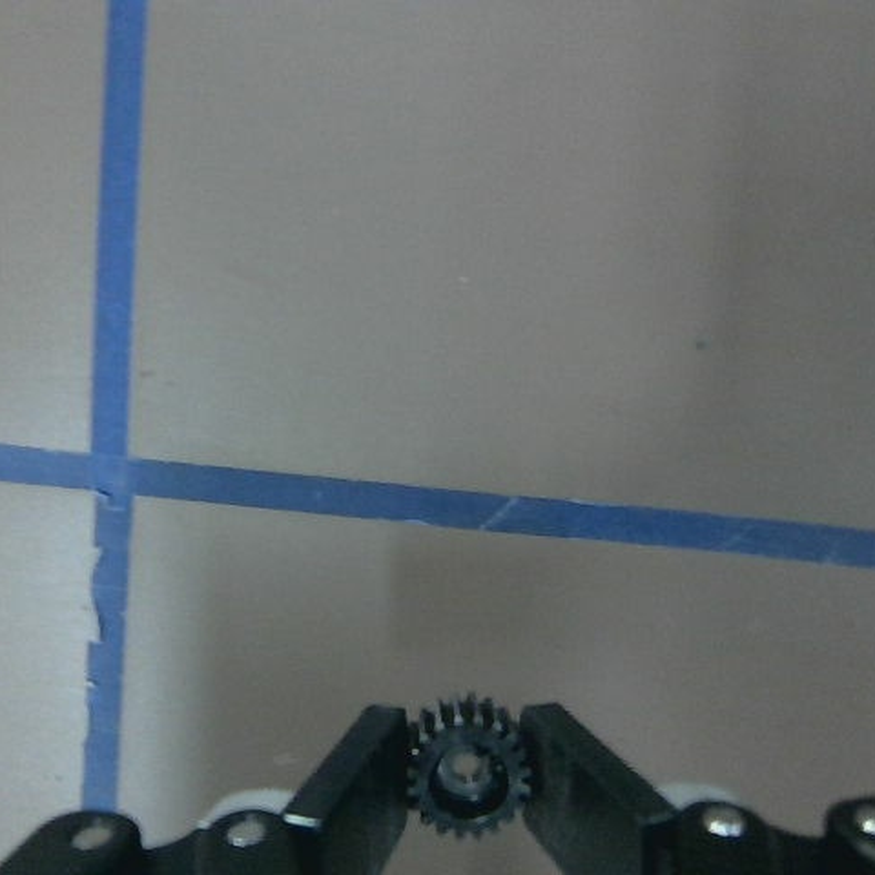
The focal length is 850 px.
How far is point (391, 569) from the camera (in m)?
0.229
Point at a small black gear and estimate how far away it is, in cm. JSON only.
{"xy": [465, 742], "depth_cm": 14.3}
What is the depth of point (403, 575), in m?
0.229
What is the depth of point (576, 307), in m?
0.220
